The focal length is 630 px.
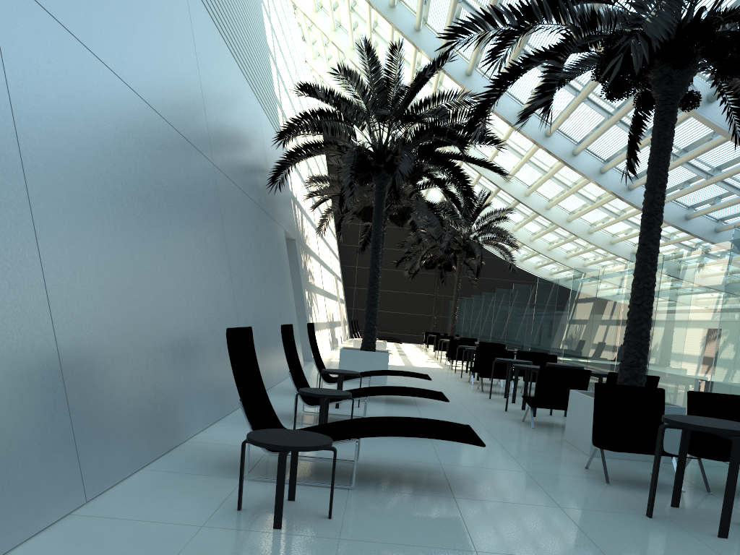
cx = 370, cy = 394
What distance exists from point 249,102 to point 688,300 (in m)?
8.77

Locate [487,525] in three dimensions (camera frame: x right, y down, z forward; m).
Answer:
(0.80, 0.89, 4.28)

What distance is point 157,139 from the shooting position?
6327 mm

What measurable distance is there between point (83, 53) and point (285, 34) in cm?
1909

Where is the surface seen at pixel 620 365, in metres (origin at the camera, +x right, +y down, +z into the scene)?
(2.99, -0.35, 7.53)

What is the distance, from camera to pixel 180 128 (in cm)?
721

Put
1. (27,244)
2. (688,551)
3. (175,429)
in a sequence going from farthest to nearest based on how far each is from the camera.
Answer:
1. (175,429)
2. (688,551)
3. (27,244)

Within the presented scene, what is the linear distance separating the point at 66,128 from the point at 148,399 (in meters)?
2.09

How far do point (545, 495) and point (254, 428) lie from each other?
2.44 m

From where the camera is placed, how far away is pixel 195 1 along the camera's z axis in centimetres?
879

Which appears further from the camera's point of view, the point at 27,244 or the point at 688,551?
the point at 688,551

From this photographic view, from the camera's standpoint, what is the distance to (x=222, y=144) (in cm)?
931

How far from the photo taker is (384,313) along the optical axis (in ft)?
123

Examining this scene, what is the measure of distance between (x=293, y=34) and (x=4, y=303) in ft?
84.0

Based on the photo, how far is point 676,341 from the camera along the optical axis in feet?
29.2

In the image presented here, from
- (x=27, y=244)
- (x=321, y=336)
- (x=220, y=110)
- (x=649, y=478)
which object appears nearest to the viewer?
(x=27, y=244)

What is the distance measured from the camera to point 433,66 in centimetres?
1102

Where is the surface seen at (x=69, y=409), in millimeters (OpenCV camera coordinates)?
(-1879, 91, 3932)

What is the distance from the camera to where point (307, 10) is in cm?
2369

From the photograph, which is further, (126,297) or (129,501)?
(126,297)

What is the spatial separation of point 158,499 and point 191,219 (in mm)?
4088

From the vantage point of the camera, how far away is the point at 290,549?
11.6 ft

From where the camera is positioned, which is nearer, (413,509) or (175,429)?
(413,509)
